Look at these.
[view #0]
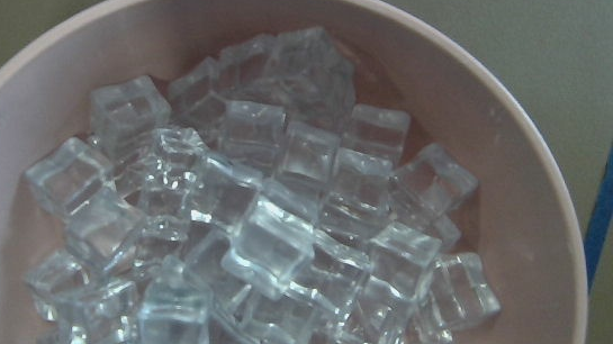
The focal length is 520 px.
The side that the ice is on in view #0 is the left.
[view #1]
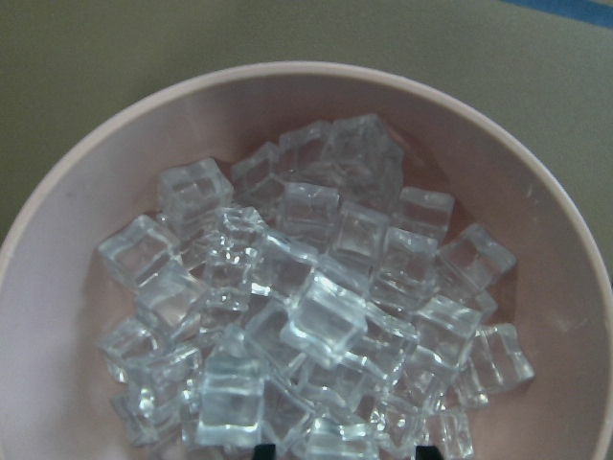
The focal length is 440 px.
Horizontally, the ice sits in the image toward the left.
